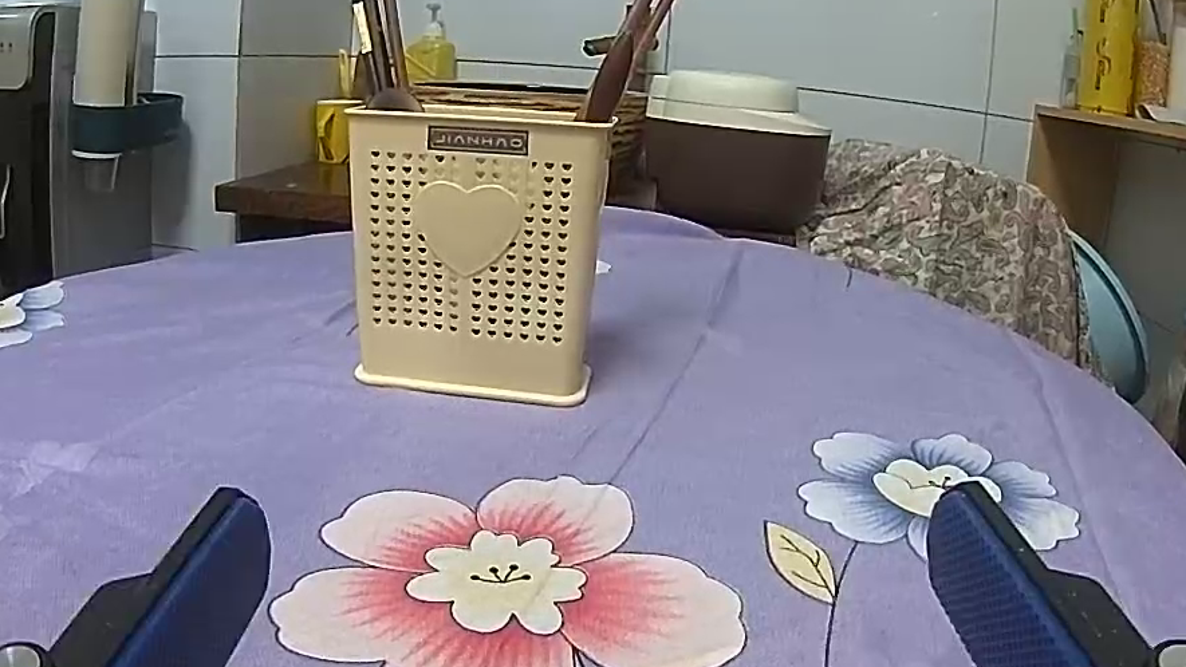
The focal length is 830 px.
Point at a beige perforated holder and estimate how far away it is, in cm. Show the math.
Position in the image: (473, 209)
Edges: (354, 240), (595, 262)
Apparent size = sqrt((595 - 354)**2 + (262 - 240)**2) = 242 px
Real size ~ 13.2 cm
Distance = focal length * real size / apparent size = 830 * 13.2 / 242 = 45.3 cm
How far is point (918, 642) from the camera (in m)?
0.26
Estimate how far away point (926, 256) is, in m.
0.94
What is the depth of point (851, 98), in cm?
139.6
